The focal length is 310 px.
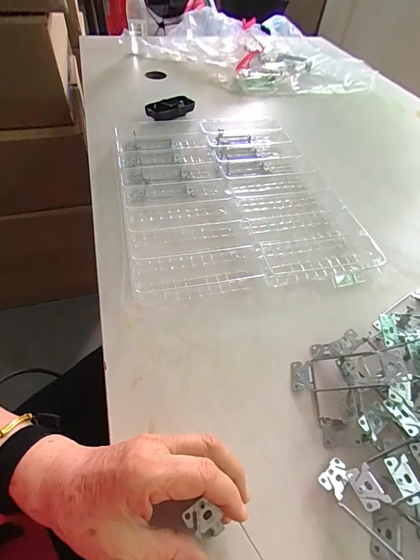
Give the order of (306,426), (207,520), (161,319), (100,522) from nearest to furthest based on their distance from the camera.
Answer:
(100,522) < (207,520) < (306,426) < (161,319)

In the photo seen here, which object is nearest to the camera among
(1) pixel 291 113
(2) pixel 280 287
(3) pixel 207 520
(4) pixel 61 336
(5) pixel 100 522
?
(5) pixel 100 522

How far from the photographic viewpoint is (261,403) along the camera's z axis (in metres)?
0.32

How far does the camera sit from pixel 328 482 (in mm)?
267

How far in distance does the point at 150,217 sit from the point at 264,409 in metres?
0.31

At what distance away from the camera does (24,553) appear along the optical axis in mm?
283

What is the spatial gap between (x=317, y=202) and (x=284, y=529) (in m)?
0.45

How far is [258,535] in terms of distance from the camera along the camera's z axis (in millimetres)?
254

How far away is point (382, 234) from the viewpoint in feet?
1.63

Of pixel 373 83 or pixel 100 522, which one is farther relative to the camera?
pixel 373 83

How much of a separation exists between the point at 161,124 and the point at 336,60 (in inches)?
23.66

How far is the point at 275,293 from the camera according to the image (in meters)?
0.41

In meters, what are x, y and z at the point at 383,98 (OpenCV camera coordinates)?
(0.472, -0.492, 0.851)

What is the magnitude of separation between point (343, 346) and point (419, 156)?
1.778 ft

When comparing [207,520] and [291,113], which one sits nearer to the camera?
[207,520]

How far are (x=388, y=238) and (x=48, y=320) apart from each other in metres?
1.20

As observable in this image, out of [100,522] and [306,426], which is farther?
[306,426]

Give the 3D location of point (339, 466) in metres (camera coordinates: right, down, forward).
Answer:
(0.116, 0.166, 0.280)

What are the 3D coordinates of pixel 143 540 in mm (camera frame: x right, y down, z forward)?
(-45, 176, 212)

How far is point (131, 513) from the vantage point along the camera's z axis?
216mm

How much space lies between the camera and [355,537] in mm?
255

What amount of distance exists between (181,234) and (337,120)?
582 millimetres

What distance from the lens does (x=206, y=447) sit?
0.776 ft
